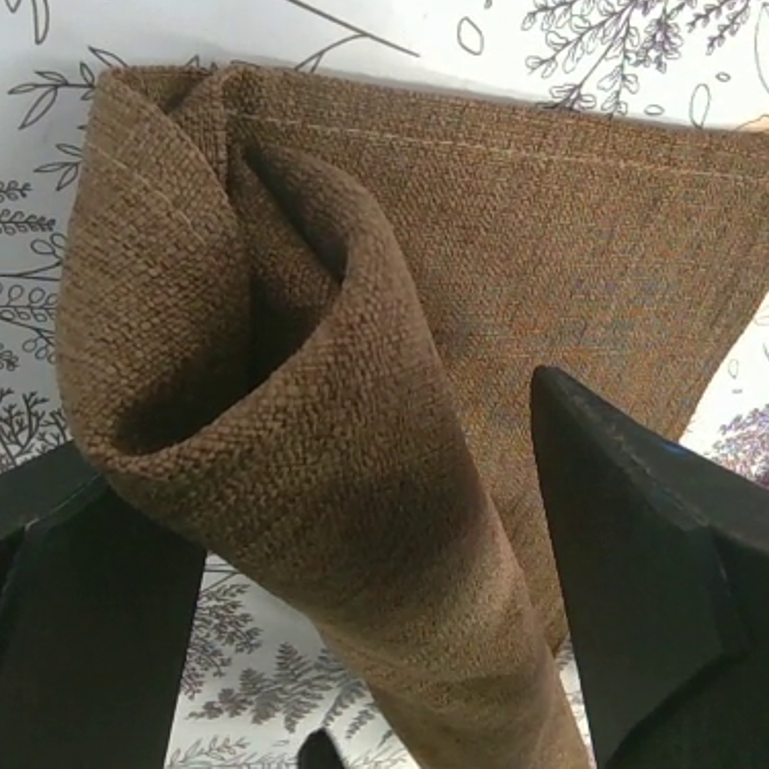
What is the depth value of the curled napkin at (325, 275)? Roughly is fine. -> That's 4 inches.
